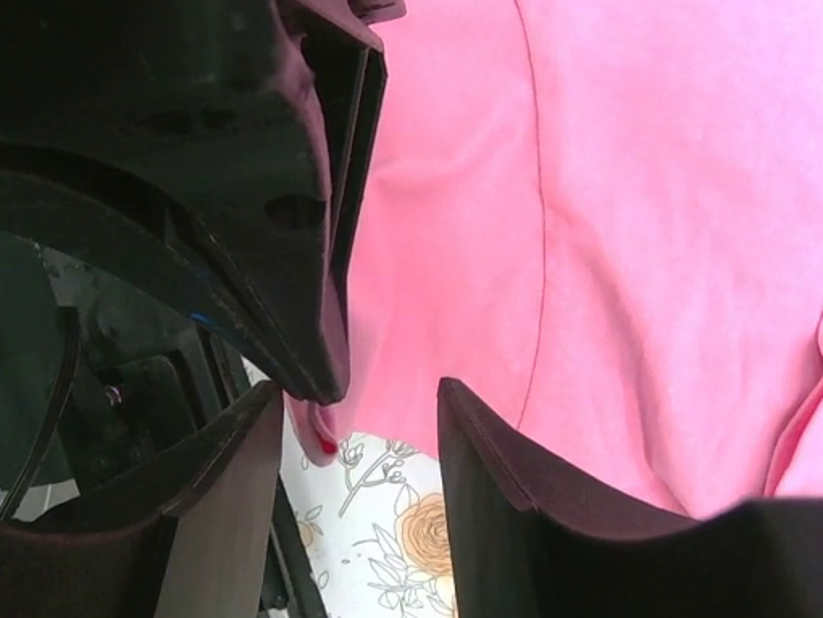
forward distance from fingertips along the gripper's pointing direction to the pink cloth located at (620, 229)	96 mm.
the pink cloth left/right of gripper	Right.
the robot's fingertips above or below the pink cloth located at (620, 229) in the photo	Below.
